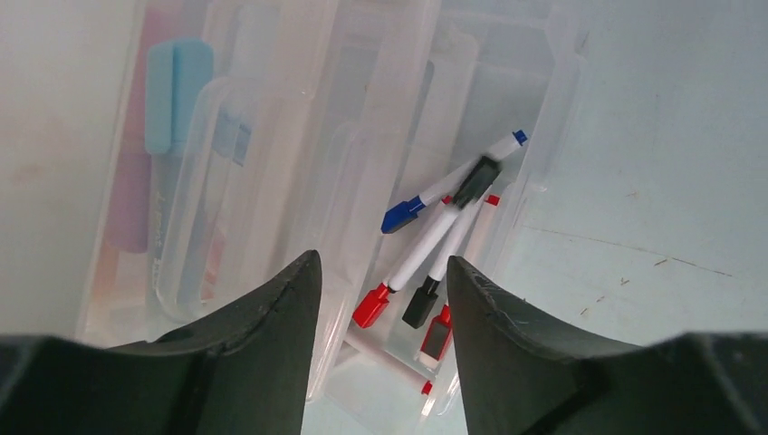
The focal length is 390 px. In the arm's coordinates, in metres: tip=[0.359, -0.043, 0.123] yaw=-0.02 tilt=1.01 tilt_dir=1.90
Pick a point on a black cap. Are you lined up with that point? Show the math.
Black cap: at (484, 174)
Spot straight below the gripper: (468, 253)
Error right in the picture ≈ 0.015 m
Error up in the picture ≈ 0.047 m
Picture right, in the arm's axes = (cos(yaw), sin(yaw)) = (cos(-0.02), sin(-0.02)) = (1.000, -0.020)
Picture up, in the arm's axes = (-sin(yaw), cos(yaw)) = (0.020, 1.000)
Move = error right · picture right + error up · picture up = 0.015 · (1.000, -0.020) + 0.047 · (0.020, 1.000) = (0.016, 0.047) m
Goal = tip + move = (0.359, -0.043) + (0.016, 0.047) = (0.375, 0.004) m
Length of the move = √(0.016² + 0.047²) = 0.050 m
Lined up (within 0.02 m)? 0.050 ≥ 0.02, so no
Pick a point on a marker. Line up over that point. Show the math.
Marker: at (398, 217)
Spot straight below the gripper: (468, 253)
Error right in the picture ≈ -0.038 m
Error up in the picture ≈ 0.023 m
Picture right, in the arm's axes = (cos(yaw), sin(yaw)) = (cos(-0.02), sin(-0.02)) = (1.000, -0.020)
Picture up, in the arm's axes = (-sin(yaw), cos(yaw)) = (0.020, 1.000)
Move = error right · picture right + error up · picture up = -0.038 · (1.000, -0.020) + 0.023 · (0.020, 1.000) = (-0.038, 0.024) m
Goal = tip + move = (0.359, -0.043) + (-0.038, 0.024) = (0.321, -0.019) m
Length of the move = √((-0.038)² + 0.024²) = 0.045 m
Lined up before the move (within 0.02 m)? 0.045 ≥ 0.02, so no
